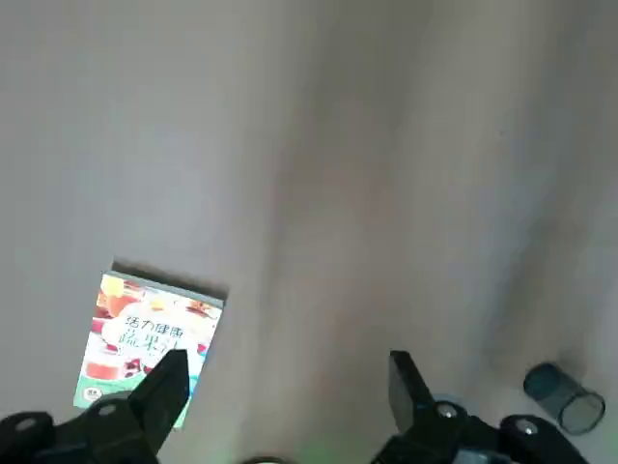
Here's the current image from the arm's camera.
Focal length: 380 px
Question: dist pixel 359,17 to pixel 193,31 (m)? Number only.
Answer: 0.225

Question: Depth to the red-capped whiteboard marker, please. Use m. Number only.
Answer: Red-capped whiteboard marker not found

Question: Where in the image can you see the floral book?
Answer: 146,334

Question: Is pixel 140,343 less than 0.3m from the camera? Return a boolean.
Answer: False

